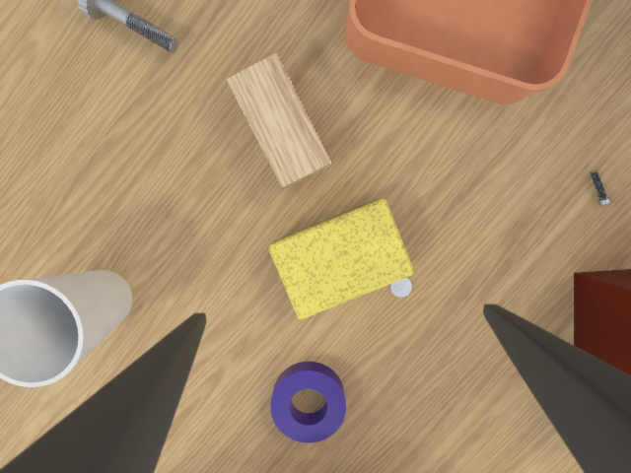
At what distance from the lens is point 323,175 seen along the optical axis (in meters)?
0.34

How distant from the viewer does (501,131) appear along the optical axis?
33.1 centimetres

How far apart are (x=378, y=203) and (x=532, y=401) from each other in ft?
0.75

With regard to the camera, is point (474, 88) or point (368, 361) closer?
point (474, 88)

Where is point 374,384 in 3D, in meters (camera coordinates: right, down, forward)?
(0.052, 0.131, 0.353)

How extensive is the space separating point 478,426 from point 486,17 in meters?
0.34

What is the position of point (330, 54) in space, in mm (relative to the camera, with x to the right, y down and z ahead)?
(12, -148, 326)

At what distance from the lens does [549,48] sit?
1.021ft

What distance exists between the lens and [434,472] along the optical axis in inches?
14.21

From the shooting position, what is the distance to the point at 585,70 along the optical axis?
1.071ft

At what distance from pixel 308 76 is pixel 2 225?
287 millimetres

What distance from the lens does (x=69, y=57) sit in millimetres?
327

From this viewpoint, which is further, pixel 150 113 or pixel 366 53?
pixel 150 113

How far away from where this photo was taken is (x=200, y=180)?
0.34 metres

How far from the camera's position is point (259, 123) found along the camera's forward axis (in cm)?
29.2

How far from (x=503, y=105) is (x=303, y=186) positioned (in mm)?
177
